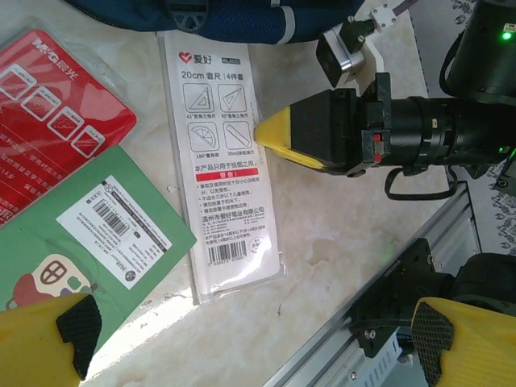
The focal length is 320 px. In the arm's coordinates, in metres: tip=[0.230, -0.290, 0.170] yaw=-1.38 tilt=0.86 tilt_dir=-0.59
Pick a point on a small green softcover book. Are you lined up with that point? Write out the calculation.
Small green softcover book: pixel (89, 242)
Going straight down, the gripper lands at: (117, 269)
Error right in the picture ≈ -0.018 m
Error up in the picture ≈ 0.018 m
Picture right, in the arm's axes = (cos(yaw), sin(yaw)) = (cos(-1.38), sin(-1.38)) = (0.190, -0.982)
Picture up, in the arm's axes = (-sin(yaw), cos(yaw)) = (0.982, 0.190)
Move = error right * picture right + error up * picture up = -0.018 * (0.190, -0.982) + 0.018 * (0.982, 0.190) = (0.014, 0.021) m
Target = tip + move = (0.230, -0.290) + (0.014, 0.021) = (0.244, -0.269) m
Length of the move = sqrt(0.014^2 + 0.021^2) = 0.025 m
Lined up (within 0.02 m)? 0.025 >= 0.02, so no
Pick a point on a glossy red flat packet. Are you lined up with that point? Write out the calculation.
Glossy red flat packet: pixel (56, 105)
Going straight down, the gripper lands at: (117, 269)
Error right in the picture ≈ -0.040 m
Error up in the picture ≈ 0.101 m
Picture right, in the arm's axes = (cos(yaw), sin(yaw)) = (cos(-1.38), sin(-1.38)) = (0.190, -0.982)
Picture up, in the arm's axes = (-sin(yaw), cos(yaw)) = (0.982, 0.190)
Move = error right * picture right + error up * picture up = -0.040 * (0.190, -0.982) + 0.101 * (0.982, 0.190) = (0.092, 0.058) m
Target = tip + move = (0.230, -0.290) + (0.092, 0.058) = (0.322, -0.232) m
Length of the move = sqrt(0.092^2 + 0.058^2) = 0.109 m
Lined up (within 0.02 m)? 0.109 >= 0.02, so no
